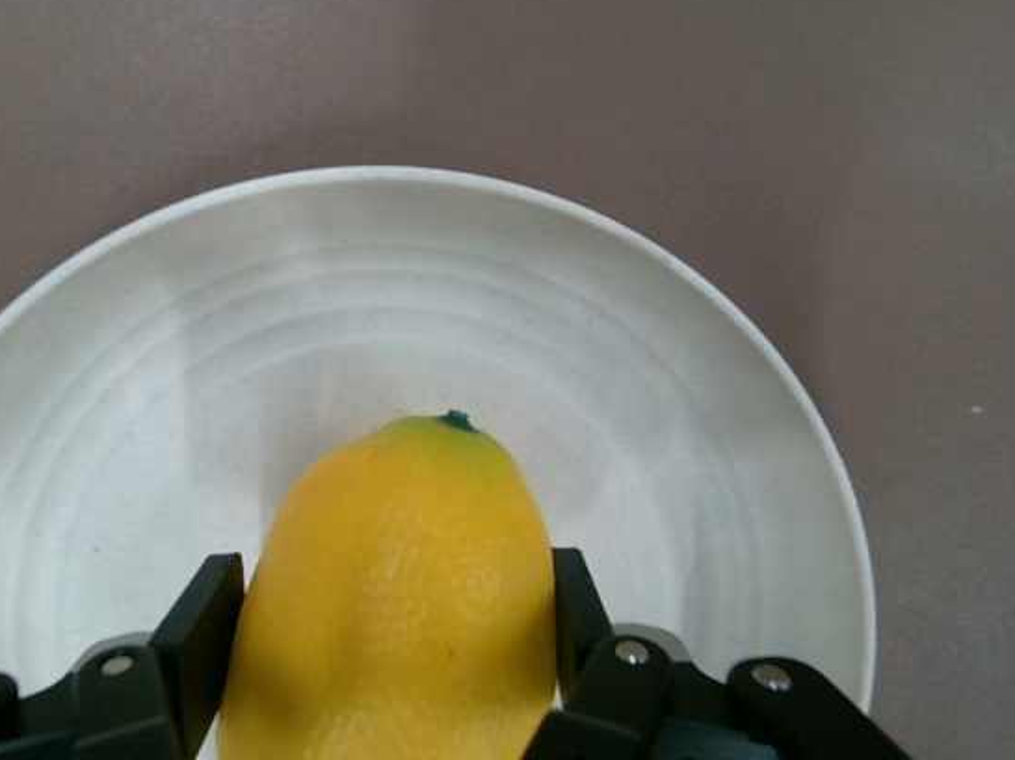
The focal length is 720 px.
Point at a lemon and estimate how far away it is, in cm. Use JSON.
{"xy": [393, 638], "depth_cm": 11.5}
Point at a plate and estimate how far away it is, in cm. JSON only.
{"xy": [121, 433], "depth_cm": 15.9}
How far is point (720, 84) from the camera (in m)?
0.170
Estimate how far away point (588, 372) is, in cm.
16.4
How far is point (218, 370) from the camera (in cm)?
15.7
